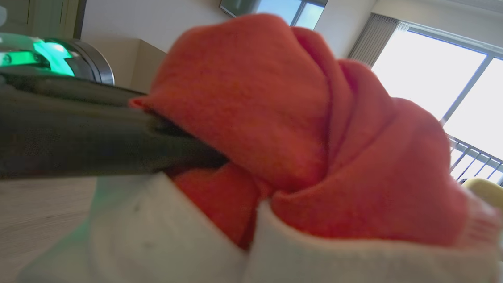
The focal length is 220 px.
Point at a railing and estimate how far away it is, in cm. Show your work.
Pixel: (473, 163)
Endpoints: (465, 178), (479, 149)
Size in pixels = √((479 − 465)² + (178 − 149)²) = 32 px
Real size ≈ 38.6 cm
Distance = focal length × real size / size in pixels = 220 × 38.6 / 32 = 265.4 cm
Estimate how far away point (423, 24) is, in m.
2.76
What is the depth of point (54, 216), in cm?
66.6
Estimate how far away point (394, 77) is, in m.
3.13
